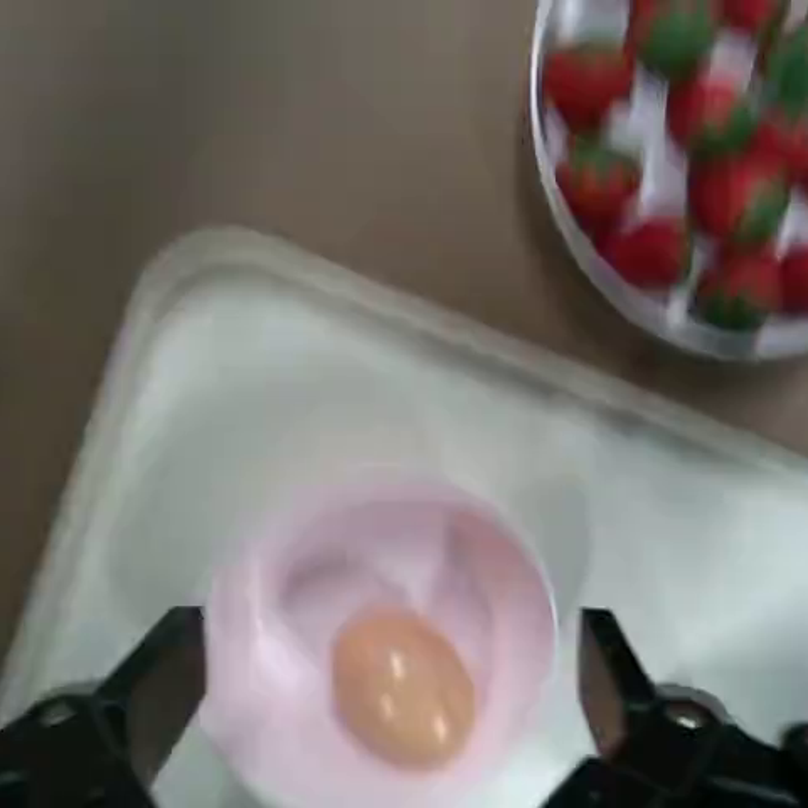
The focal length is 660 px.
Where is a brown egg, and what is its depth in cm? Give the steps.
Pixel: (398, 684)
Opposite edges: (342, 629), (461, 748)
Size in the image = sqrt((461 - 342)**2 + (748 - 629)**2) = 168 px
True size ~ 5.9 cm
Distance from the camera = focal length * true size / size in the image = 660 * 5.9 / 168 = 23.2 cm
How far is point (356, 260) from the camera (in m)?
0.241
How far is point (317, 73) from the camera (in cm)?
23.2
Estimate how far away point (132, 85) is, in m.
0.221
